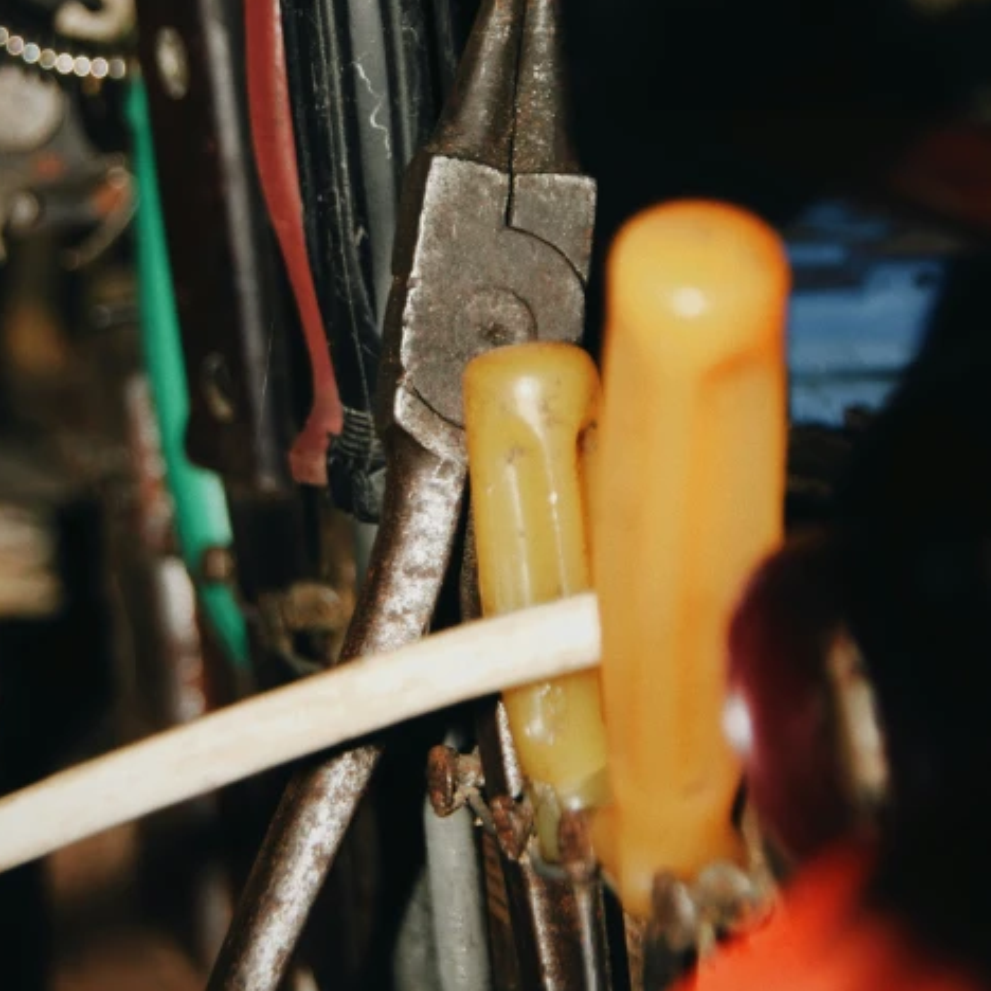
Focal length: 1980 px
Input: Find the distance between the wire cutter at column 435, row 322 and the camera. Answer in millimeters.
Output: 236 mm.
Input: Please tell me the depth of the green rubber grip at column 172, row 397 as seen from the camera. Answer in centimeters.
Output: 33.3 cm.
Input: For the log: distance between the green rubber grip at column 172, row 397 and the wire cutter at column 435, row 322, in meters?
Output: 0.108 m.
